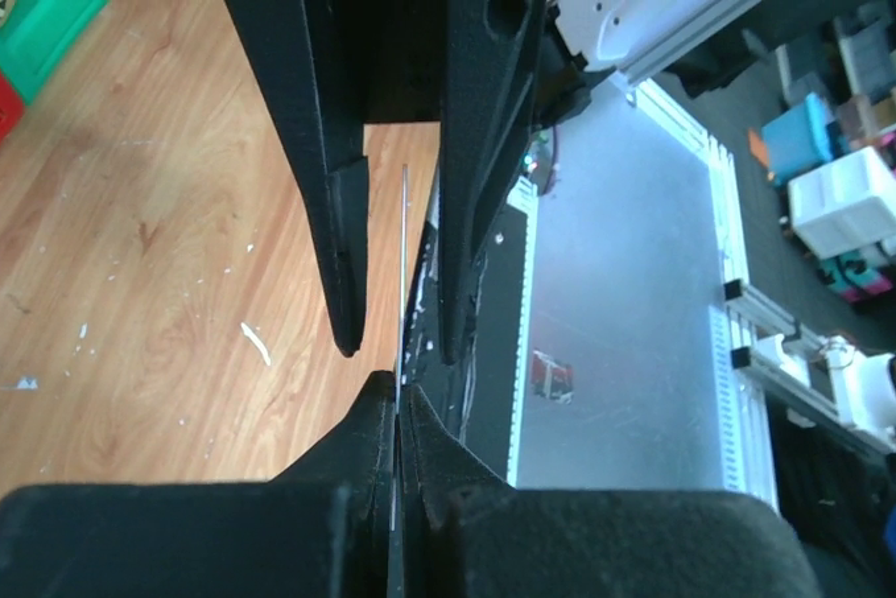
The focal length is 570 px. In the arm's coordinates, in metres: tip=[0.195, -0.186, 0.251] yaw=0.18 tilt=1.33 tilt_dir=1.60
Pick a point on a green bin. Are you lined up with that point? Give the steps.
Green bin: pixel (28, 45)
Spot straight below the gripper: (187, 487)
Gap right in the picture ≈ -0.139 m
Gap up in the picture ≈ 0.226 m
Picture right, in the arm's axes = (cos(yaw), sin(yaw)) = (cos(0.18), sin(0.18)) = (0.984, 0.179)
Picture up, in the arm's axes = (-sin(yaw), cos(yaw)) = (-0.179, 0.984)
Move = gap right × picture right + gap up × picture up = -0.139 × (0.984, 0.179) + 0.226 × (-0.179, 0.984) = (-0.177, 0.198) m
Target = tip + move = (0.195, -0.186) + (-0.177, 0.198) = (0.018, 0.012) m
Length of the move = √((-0.177)² + 0.198²) = 0.266 m
Lined up (within 0.02 m)? 0.266 ≥ 0.02, so no
